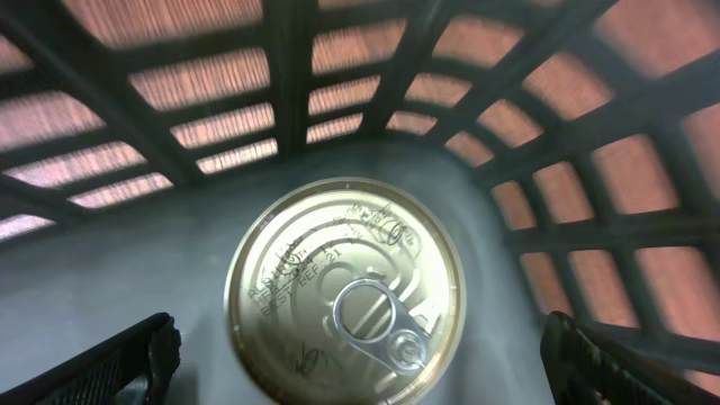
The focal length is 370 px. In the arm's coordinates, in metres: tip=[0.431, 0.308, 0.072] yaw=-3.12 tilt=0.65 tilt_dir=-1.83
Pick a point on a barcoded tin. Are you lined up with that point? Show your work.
Barcoded tin: at (345, 236)
Where the gripper would land if lowered straight down: (343, 319)
Gap right in the picture ≈ 0.001 m
Gap up in the picture ≈ 0.026 m
Picture right, in the arm's axes = (cos(yaw), sin(yaw)) = (cos(-3.12), sin(-3.12)) = (-1.000, -0.022)
Picture up, in the arm's axes = (-sin(yaw), cos(yaw)) = (0.022, -1.000)
Move = gap right × picture right + gap up × picture up = 0.001 × (-1.000, -0.022) + 0.026 × (0.022, -1.000) = (0.000, -0.026) m
New position = tip + move = (0.431, 0.308) + (0.000, -0.026) = (0.431, 0.282) m
Length of the move = √(0.000² + (-0.026)²) = 0.026 m
Lined up (within 0.02 m)? 0.026 ≥ 0.02, so no
